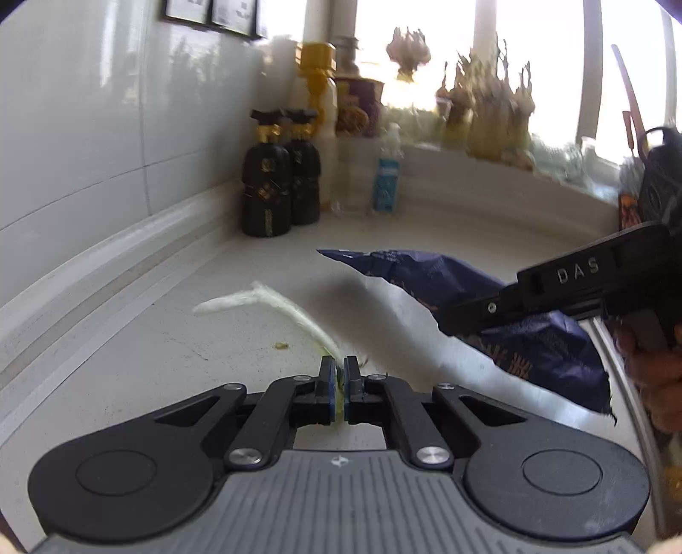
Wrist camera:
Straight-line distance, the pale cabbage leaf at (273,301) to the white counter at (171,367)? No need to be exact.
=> Approx. 10 cm
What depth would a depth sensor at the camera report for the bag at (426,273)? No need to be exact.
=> Approx. 21 cm
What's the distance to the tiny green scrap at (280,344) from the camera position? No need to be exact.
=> Approx. 22 cm
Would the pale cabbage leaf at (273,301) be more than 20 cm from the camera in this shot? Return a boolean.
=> True
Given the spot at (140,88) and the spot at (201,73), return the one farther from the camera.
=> The spot at (201,73)
